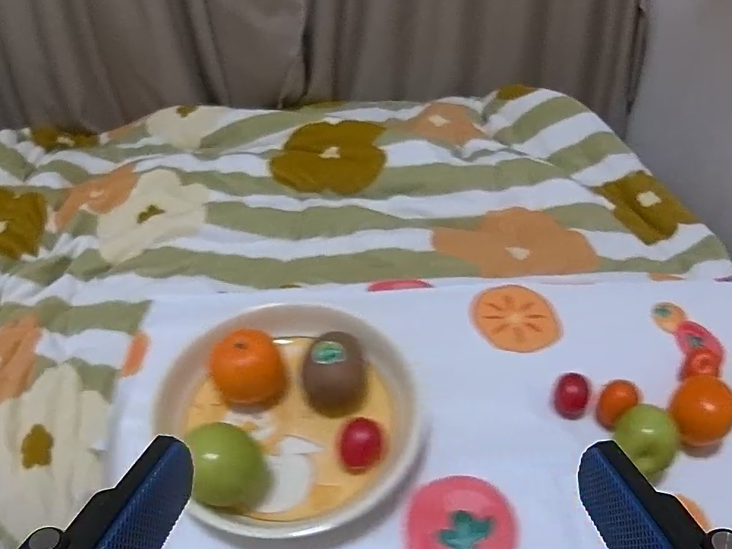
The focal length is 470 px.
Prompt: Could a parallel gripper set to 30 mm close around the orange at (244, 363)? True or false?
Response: false

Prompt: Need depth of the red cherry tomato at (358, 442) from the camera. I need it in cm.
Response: about 29.2 cm

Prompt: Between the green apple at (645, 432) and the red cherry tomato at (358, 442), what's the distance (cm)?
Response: about 19.4 cm

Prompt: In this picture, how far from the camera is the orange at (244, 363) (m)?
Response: about 0.317 m

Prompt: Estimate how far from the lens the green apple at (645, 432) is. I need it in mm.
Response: about 273 mm

